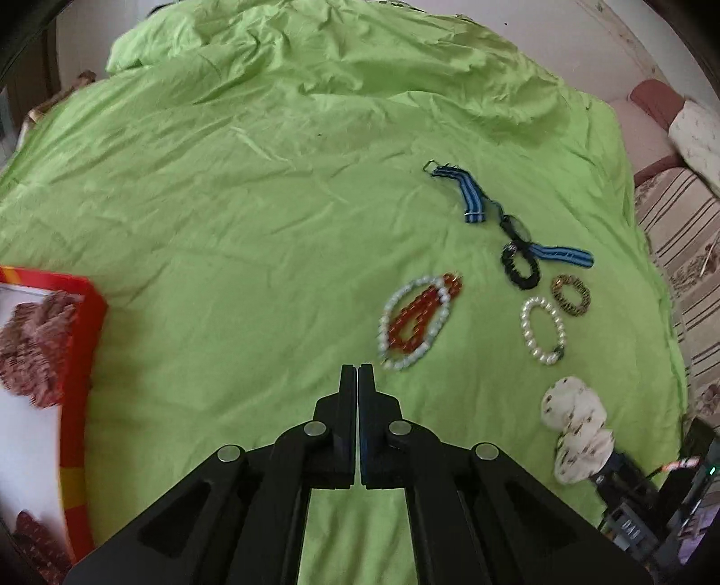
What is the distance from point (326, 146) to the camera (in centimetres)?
24.7

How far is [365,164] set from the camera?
0.247m

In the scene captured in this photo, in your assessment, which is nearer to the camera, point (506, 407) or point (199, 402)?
point (199, 402)

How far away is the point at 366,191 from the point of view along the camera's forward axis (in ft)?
0.751

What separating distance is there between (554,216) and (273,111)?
403mm

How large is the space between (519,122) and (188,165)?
0.459 metres

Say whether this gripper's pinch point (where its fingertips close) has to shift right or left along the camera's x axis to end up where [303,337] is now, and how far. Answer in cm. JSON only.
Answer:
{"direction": "left", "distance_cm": 3.2}

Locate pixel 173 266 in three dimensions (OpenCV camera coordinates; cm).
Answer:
(-12.4, -2.4, 15.7)

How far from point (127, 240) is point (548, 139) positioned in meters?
0.593

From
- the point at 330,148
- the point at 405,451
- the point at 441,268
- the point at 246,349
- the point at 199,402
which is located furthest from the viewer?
the point at 330,148

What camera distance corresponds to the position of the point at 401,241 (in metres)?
0.212

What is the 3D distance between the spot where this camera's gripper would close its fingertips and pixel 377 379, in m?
0.032

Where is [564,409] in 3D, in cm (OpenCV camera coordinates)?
(16.3, 8.5, 16.2)

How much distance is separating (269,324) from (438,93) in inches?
15.48

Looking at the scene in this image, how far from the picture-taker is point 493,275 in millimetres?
225

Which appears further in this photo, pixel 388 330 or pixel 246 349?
pixel 388 330

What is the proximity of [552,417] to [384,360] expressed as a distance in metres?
0.150

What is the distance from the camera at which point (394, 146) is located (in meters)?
0.279

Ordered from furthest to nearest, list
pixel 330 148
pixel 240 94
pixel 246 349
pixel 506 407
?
pixel 240 94 > pixel 330 148 > pixel 506 407 > pixel 246 349

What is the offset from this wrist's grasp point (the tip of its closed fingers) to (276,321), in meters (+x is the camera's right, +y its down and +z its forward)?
(-0.048, -0.023, 0.028)

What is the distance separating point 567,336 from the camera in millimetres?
218

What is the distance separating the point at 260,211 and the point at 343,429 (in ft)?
0.563

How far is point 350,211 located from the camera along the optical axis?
0.213 m

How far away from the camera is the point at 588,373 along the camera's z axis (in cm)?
20.3

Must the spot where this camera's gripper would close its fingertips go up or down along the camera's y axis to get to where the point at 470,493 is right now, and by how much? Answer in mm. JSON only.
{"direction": "down", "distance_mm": 18}

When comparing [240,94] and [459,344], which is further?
[240,94]

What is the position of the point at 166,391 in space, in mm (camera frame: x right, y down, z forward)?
(-107, 50, 122)
